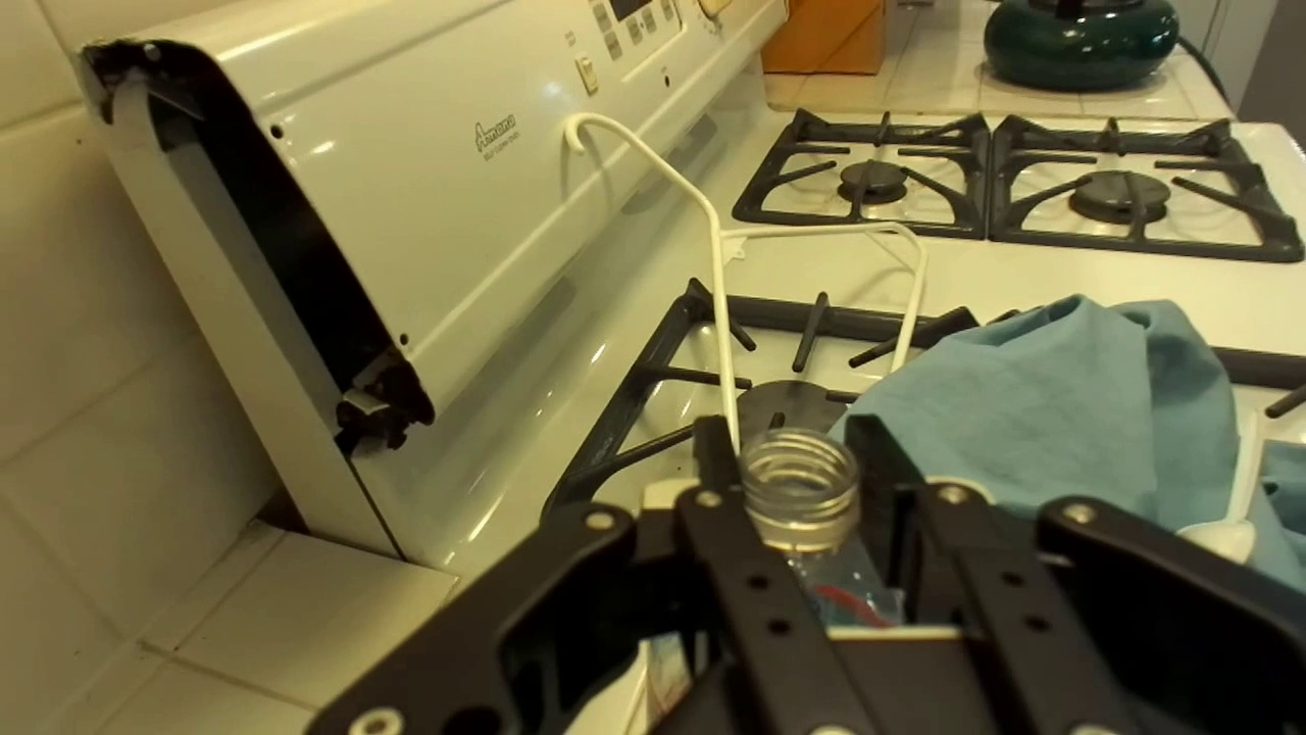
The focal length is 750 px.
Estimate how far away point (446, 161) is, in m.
0.354
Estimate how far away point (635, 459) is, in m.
0.444
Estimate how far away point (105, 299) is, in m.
0.335
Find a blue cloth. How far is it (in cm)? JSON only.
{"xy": [1067, 401], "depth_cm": 31.5}
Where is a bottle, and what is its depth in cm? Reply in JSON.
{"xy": [796, 466], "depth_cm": 15.9}
